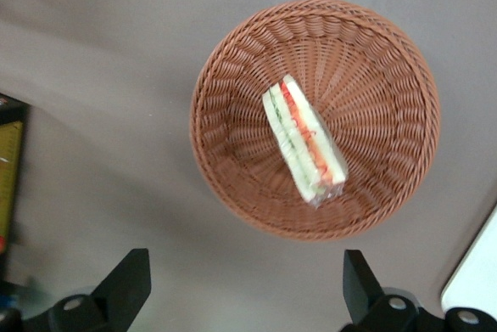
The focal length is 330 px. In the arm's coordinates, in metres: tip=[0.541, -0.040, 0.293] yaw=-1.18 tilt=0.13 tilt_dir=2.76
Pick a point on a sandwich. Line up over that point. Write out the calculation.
Sandwich: at (304, 142)
Where the gripper would land: (279, 146)
Gap right in the picture ≈ 0.027 m
Gap up in the picture ≈ 0.007 m
Picture right, in the arm's axes = (cos(yaw), sin(yaw)) = (cos(-1.18), sin(-1.18)) = (0.381, -0.925)
Picture up, in the arm's axes = (-sin(yaw), cos(yaw)) = (0.925, 0.381)
Move = gap right × picture right + gap up × picture up = 0.027 × (0.381, -0.925) + 0.007 × (0.925, 0.381) = (0.017, -0.022) m
New position = tip + move = (0.541, -0.040) + (0.017, -0.022) = (0.558, -0.062) m
Distance to move = √(0.017² + (-0.022)²) = 0.028 m
Already lined up (within 0.02 m)? 0.028 ≥ 0.02, so no
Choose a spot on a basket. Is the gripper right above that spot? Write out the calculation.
Basket: at (238, 68)
Where the gripper would land: (279, 146)
Gap right in the picture ≈ -0.055 m
Gap up in the picture ≈ 0.083 m
Picture right, in the arm's axes = (cos(yaw), sin(yaw)) = (cos(-1.18), sin(-1.18)) = (0.381, -0.925)
Picture up, in the arm's axes = (-sin(yaw), cos(yaw)) = (0.925, 0.381)
Move = gap right × picture right + gap up × picture up = -0.055 × (0.381, -0.925) + 0.083 × (0.925, 0.381) = (0.056, 0.082) m
New position = tip + move = (0.541, -0.040) + (0.056, 0.082) = (0.597, 0.042) m
Distance to move = √(0.056² + 0.082²) = 0.099 m
Lined up (within 0.02 m)? 0.099 ≥ 0.02, so no
